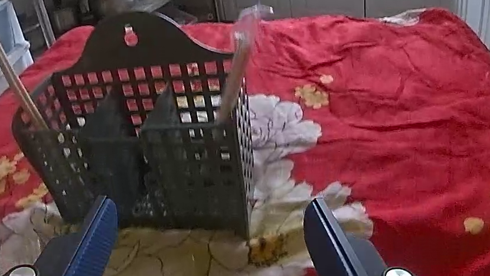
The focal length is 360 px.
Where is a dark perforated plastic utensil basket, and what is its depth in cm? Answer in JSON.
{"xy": [126, 153], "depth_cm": 24.9}
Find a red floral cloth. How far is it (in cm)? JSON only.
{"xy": [431, 138], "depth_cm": 30.5}
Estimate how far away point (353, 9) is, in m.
1.771
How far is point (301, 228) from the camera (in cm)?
25.3
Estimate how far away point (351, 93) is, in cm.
39.2
